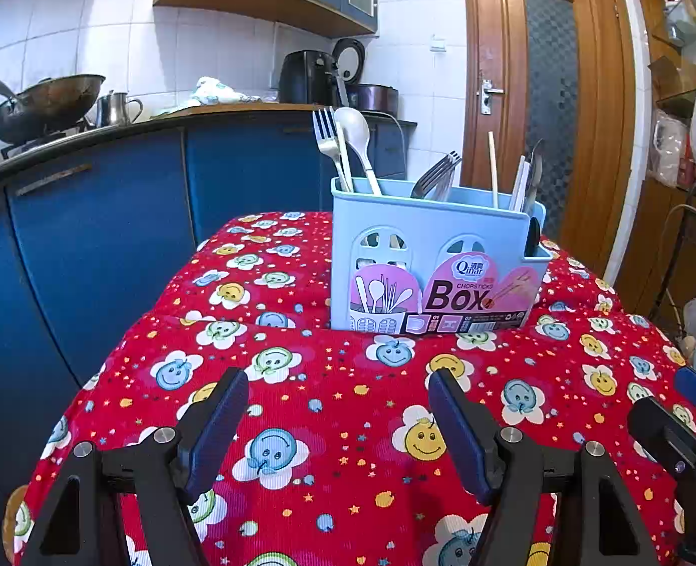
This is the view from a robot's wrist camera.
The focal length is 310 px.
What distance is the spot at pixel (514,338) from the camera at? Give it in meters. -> 0.231 m
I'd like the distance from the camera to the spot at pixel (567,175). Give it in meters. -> 1.117 m
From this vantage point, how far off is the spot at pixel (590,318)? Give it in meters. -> 0.253 m
